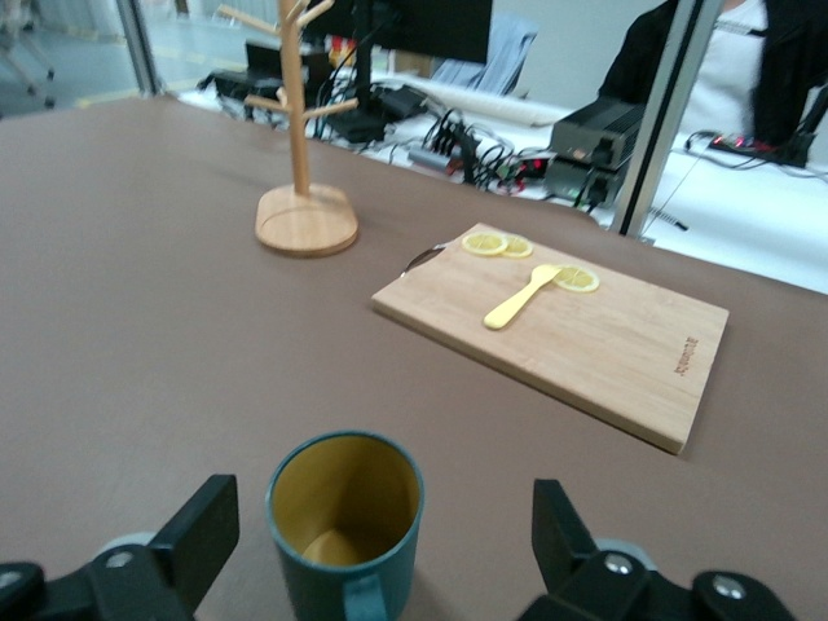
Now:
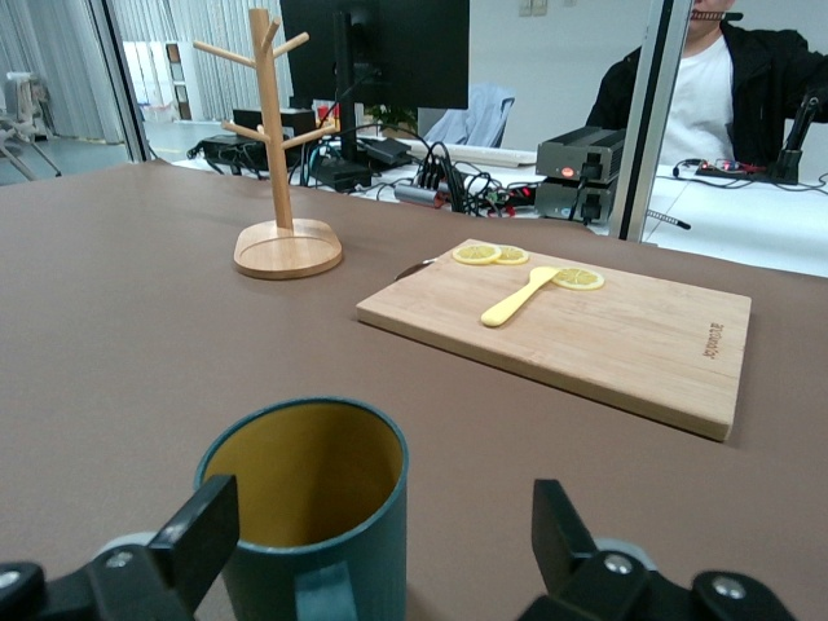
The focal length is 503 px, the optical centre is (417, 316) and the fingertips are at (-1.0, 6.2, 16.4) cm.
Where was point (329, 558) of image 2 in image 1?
[366, 573]
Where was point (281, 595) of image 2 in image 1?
[328, 594]
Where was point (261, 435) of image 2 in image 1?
[303, 463]
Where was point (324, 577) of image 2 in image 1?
[363, 585]
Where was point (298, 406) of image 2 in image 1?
[330, 439]
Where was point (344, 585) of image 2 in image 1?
[377, 591]
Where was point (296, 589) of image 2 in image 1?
[344, 593]
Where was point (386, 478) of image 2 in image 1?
[404, 502]
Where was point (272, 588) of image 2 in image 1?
[319, 587]
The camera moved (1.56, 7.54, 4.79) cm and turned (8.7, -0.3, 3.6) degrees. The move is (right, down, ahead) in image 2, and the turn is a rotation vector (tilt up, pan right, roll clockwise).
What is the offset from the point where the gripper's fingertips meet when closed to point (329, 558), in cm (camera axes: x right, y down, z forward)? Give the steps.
Same point in image 1: (366, 573)
Lens distortion: small
With the camera's turn undone = (366, 573) rotated by (-8.7, 0.3, -3.6) degrees = (384, 681)
Parallax in y = 681 − 558 = 123 px
Pixels from centre = 681 − 316 = 365 px
Depth = (focal length × move down − pixels from centre × move ahead) ÷ parallax = (503 × 7.54 − 365 × 4.79) ÷ 123 = (3792.62 − 1748.35) ÷ 123 = 2044.27 ÷ 123 = 16.6 cm
Right of the camera = (x − centre x) × depth ÷ focal length = (329 − 417) × 16.6 ÷ 503 = -2.9 cm
Down from the camera = (y − centre y) × depth ÷ focal length = (558 − 316) × 16.6 ÷ 503 = 8.0 cm
From the fingertips = (right, down, depth) − fingertips = (-2.9, 8.0, 16.6) − (-1.0, 6.2, 16.4) = (-1.9, 1.8, 0.2) cm
Would the fingertips close on that exact spot? no
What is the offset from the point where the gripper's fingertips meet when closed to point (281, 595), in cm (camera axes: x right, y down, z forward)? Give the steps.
Same point in image 1: (328, 594)
Lens distortion: small
With the camera's turn undone = (328, 594) rotated by (-8.7, 0.3, -3.6) degrees = (343, 709)
Parallax in y = 709 − 595 = 114 px
Pixels from centre = 709 − 316 = 393 px
Depth = (focal length × move down − pixels from centre × move ahead) ÷ parallax = (503 × 7.54 − 393 × 4.79) ÷ 114 = (3792.62 − 1882.47) ÷ 114 = 1910.15 ÷ 114 = 16.8 cm
Right of the camera = (x − centre x) × depth ÷ focal length = (281 − 417) × 16.8 ÷ 503 = -4.5 cm
Down from the camera = (y − centre y) × depth ÷ focal length = (595 − 316) × 16.8 ÷ 503 = 9.3 cm
From the fingertips = (right, down, depth) − fingertips = (-4.5, 9.3, 16.8) − (-1.0, 6.2, 16.4) = (-3.5, 3.1, 0.4) cm
Would the fingertips close on that exact spot? no
